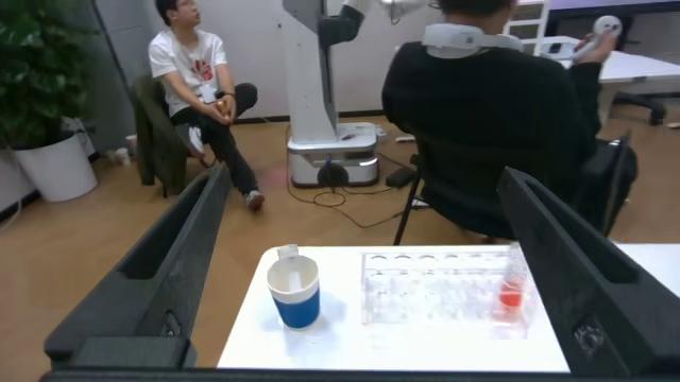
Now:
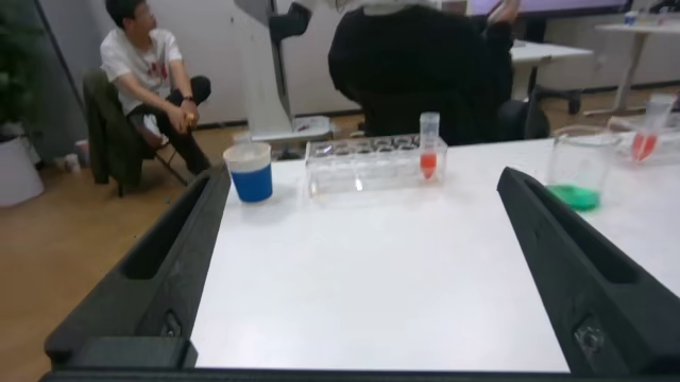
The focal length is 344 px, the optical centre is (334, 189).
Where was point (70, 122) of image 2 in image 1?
[121, 117]
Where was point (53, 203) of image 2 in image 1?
[104, 200]
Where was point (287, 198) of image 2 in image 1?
[335, 321]
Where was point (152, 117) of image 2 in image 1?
[196, 129]
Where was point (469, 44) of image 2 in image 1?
[558, 96]
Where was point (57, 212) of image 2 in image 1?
[108, 211]
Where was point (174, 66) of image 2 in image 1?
[220, 70]
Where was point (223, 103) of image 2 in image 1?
[267, 100]
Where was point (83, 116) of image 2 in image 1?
[133, 111]
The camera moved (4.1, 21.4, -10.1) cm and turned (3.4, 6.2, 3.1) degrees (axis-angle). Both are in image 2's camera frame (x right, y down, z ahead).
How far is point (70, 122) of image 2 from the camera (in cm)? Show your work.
Same point in image 1: (121, 117)
Lens distortion: small
With the camera's turn undone = (121, 117) rotated by (-3.4, -6.2, -3.1) degrees = (65, 147)
Shift in y = 147 - 122 = 25 px
Pixels from centre = 147 - 189 = -42 px
Depth = (focal length · move down - pixels from centre · move ahead) / shift = (344 · 21.4 - (-42) · (-10.1)) / 25 = (7361.6 - 424.2) / 25 = 6937.4 / 25 = 277.5 cm
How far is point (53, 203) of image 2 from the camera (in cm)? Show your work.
Same point in image 1: (104, 200)
Lens distortion: small
With the camera's turn undone = (104, 200) rotated by (-3.4, -6.2, -3.1) degrees = (46, 237)
Shift in y = 237 - 203 = 34 px
Pixels from centre = 237 - 189 = 48 px
Depth = (focal length · move down - pixels from centre · move ahead) / shift = (344 · 21.4 - 48 · (-10.1)) / 34 = (7361.6 - (-484.8)) / 34 = 7846.4 / 34 = 230.8 cm
